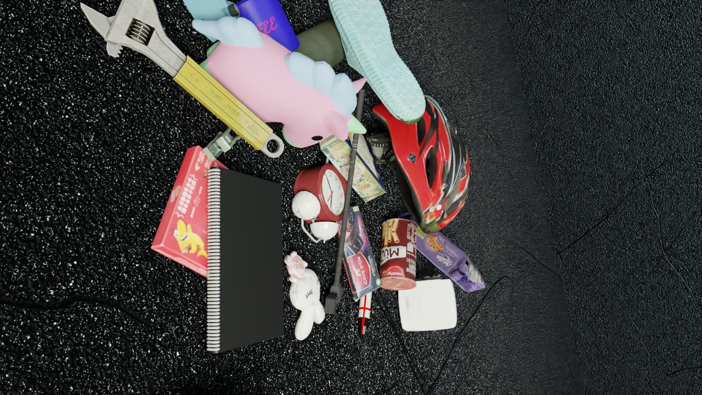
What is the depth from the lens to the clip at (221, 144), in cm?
61.9
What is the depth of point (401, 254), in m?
0.918
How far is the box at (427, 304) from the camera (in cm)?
101.8
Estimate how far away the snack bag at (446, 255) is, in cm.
100.4
